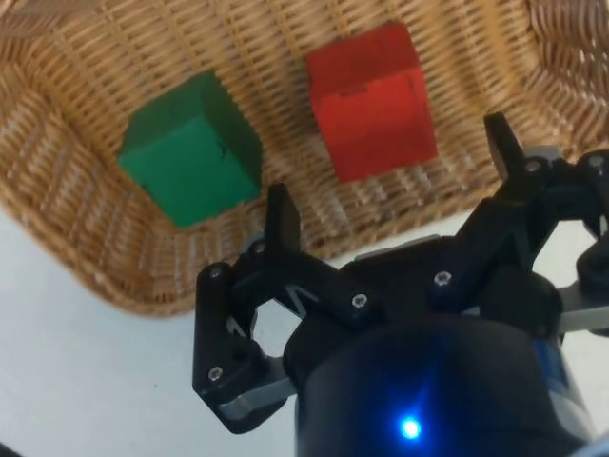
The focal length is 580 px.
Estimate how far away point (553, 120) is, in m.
0.299
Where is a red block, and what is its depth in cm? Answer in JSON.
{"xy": [371, 102], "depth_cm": 25.5}
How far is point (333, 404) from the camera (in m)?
0.115
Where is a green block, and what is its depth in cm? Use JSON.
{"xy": [191, 149], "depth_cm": 26.5}
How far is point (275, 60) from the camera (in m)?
0.297
